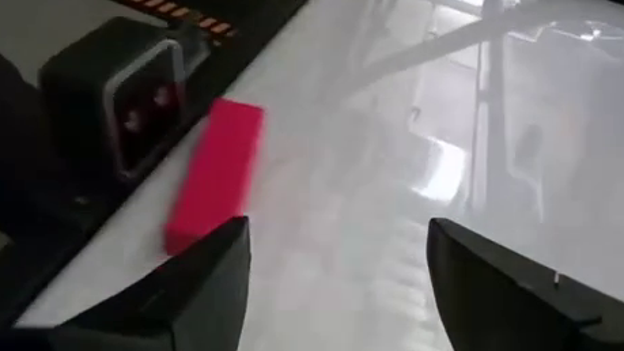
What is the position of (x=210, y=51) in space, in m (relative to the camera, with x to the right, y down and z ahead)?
(-0.058, -0.070, 0.246)

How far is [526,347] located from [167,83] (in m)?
0.151

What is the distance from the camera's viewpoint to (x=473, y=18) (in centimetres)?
36.2

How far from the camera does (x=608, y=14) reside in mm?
436

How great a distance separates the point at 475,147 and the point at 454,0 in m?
0.196

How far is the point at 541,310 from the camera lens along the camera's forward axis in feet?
0.222

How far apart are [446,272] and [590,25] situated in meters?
0.411

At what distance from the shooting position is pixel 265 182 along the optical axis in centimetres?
19.4

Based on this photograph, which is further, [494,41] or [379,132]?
[494,41]

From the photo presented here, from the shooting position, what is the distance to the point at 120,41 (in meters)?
0.152

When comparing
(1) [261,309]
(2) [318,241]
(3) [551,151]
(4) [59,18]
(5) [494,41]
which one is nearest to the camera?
(1) [261,309]

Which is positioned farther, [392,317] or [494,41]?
[494,41]

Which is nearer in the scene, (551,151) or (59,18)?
(551,151)

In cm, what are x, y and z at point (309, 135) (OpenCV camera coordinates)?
(-0.2, -2.0, 22.1)

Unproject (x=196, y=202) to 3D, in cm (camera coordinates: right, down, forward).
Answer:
(-4.2, 1.0, 15.9)

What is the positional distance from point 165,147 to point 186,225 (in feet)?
0.161

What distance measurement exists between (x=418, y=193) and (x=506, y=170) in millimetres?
60

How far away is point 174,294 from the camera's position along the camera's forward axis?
0.216 feet

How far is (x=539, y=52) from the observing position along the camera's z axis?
34.4 centimetres

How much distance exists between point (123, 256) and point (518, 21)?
14.46 inches

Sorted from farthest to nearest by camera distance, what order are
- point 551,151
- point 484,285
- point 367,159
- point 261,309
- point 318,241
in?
1. point 551,151
2. point 367,159
3. point 318,241
4. point 261,309
5. point 484,285

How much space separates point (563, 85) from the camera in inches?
12.40

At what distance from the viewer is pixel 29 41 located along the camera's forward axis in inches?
44.86
